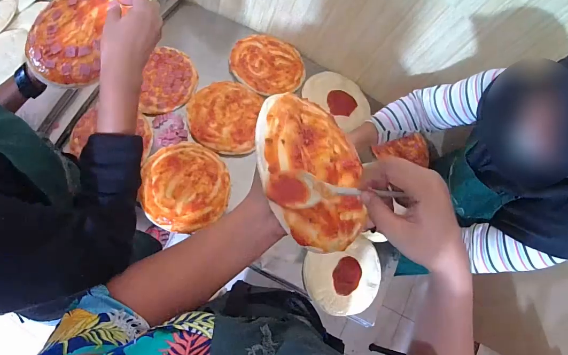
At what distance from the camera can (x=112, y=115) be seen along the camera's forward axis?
30.8cm

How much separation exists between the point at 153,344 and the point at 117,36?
30.8 centimetres

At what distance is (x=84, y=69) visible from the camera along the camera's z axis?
381 mm

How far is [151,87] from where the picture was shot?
2.413 ft

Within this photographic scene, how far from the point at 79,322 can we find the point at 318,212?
10.44 inches

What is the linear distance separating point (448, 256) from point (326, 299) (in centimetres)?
49.4

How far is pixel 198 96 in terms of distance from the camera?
0.769 m

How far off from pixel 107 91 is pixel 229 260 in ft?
0.726

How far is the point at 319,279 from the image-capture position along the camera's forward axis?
70.6 centimetres

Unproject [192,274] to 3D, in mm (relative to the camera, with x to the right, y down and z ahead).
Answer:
(-92, 97, 312)

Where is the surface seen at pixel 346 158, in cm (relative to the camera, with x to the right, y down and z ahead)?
(8.2, -2.6, 42.4)

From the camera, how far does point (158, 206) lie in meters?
0.653

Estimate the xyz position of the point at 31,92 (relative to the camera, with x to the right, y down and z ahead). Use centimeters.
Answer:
(-39.0, -15.4, 39.7)

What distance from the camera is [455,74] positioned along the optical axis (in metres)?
0.925

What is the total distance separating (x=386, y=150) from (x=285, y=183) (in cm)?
65.5

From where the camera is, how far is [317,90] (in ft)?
2.756

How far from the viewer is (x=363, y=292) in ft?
2.433
